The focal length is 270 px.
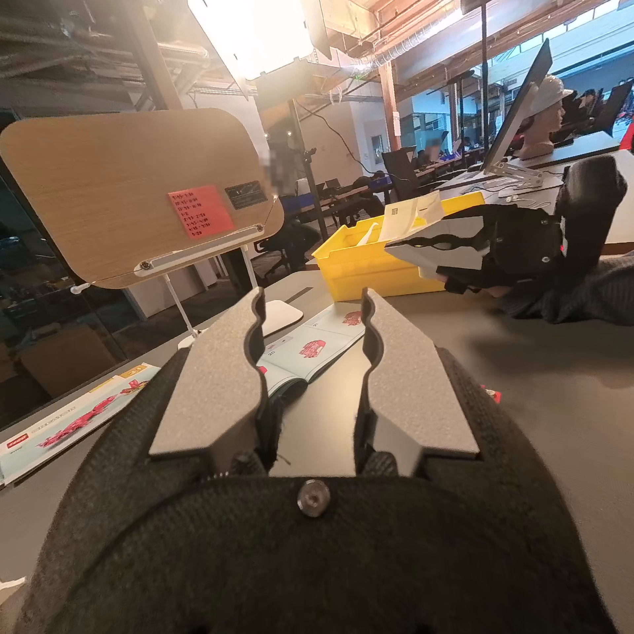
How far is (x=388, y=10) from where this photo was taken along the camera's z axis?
4.697 m

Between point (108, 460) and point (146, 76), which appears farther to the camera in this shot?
point (146, 76)

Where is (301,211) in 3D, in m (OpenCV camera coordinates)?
(-0.133, -0.900, 2.262)

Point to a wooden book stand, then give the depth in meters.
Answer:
(137, 192), 0.396 meters

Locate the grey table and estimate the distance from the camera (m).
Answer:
(480, 343), 0.292 m

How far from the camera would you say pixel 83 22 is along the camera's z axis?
2.139m

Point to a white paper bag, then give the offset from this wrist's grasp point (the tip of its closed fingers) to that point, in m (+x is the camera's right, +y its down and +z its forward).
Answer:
(408, 214), offset (0.164, -0.169, 0.327)

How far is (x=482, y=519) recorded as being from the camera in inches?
1.87

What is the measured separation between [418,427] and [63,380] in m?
2.993

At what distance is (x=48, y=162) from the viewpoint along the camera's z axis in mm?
347

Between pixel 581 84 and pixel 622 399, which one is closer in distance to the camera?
pixel 622 399

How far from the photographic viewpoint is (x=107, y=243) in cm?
37.0

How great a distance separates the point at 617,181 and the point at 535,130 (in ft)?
6.620

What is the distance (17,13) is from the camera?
7.025 ft

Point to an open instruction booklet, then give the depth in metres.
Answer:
(308, 353), 0.365 metres

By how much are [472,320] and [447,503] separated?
0.333 m

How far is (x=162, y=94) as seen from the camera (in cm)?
240.0

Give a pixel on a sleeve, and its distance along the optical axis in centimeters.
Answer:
(566,291), 25.9 centimeters

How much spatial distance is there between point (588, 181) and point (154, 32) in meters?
3.875

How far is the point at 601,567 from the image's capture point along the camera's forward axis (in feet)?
0.413

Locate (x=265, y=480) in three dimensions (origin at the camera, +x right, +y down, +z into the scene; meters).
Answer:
(-0.010, 0.032, 0.053)

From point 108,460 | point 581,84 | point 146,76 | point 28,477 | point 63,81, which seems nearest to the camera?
point 108,460

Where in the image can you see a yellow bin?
(360, 267)
